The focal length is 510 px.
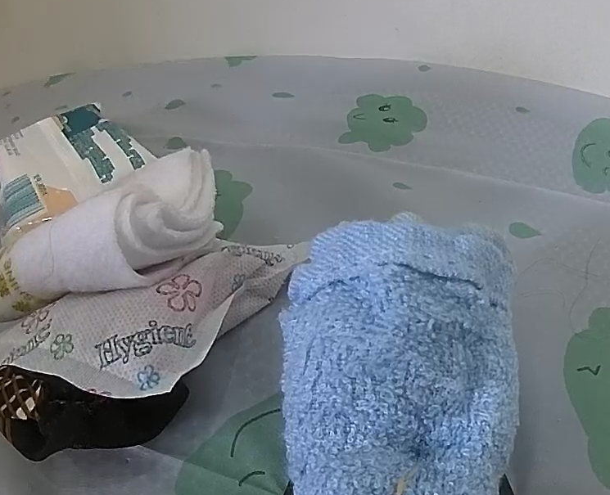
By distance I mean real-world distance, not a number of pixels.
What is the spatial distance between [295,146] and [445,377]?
188 millimetres

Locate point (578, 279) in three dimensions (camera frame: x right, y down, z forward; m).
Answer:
(0.100, 0.009, 0.166)

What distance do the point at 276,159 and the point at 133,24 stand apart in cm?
25.7

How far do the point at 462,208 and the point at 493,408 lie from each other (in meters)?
0.129

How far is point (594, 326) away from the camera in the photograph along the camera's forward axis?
14.8 cm

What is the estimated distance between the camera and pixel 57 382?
0.380 ft

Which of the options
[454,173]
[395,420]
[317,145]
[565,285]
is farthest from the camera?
[317,145]

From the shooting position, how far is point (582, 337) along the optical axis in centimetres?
14.5

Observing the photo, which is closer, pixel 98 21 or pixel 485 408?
pixel 485 408

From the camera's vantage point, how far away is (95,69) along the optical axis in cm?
44.2

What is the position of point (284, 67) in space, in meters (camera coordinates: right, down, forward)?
(-0.018, -0.130, 0.348)

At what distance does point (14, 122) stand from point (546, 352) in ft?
1.472

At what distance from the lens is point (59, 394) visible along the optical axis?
11.4cm

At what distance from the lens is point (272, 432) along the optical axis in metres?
0.132

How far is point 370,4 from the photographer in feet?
1.031

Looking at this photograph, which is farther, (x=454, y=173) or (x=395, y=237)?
(x=454, y=173)

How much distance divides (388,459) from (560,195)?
0.171 metres

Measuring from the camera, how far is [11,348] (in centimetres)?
12.6

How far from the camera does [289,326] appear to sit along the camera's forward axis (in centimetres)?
10.8

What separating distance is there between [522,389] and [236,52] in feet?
1.111

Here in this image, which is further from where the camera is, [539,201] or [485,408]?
[539,201]

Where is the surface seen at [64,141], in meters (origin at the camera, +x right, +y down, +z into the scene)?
(-0.133, -0.064, 0.253)

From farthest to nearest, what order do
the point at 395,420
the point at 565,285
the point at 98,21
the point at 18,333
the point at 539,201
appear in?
the point at 98,21, the point at 539,201, the point at 565,285, the point at 18,333, the point at 395,420
